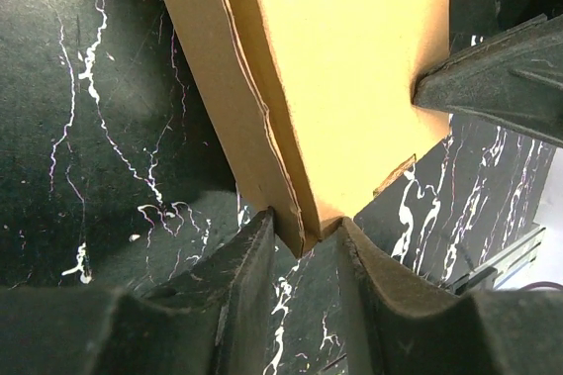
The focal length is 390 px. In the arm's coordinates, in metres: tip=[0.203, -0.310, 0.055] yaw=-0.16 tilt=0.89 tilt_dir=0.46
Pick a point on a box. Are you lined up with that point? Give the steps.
Box: pixel (309, 33)
Going straight down, the gripper lands at: (243, 192)
Offset right in the image ≈ -0.011 m, ignoring height (the point only appears right of the landing spot because of the viewpoint)
Offset up in the image ≈ 0.070 m
Image right, in the arm's axes = (cos(yaw), sin(yaw)) = (cos(-0.16), sin(-0.16)) = (0.987, -0.159)
Image up, in the arm's axes = (-sin(yaw), cos(yaw)) = (0.159, 0.987)
Move = offset right × image right + offset up × image up = -0.011 × (0.987, -0.159) + 0.070 × (0.159, 0.987) = (0.000, 0.071) m
Target = tip + move = (0.203, -0.310) + (0.000, 0.071) = (0.203, -0.239) m
Distance to move = √(0.000² + 0.071²) = 0.071 m
Lined up (within 0.02 m)? 0.071 ≥ 0.02, so no
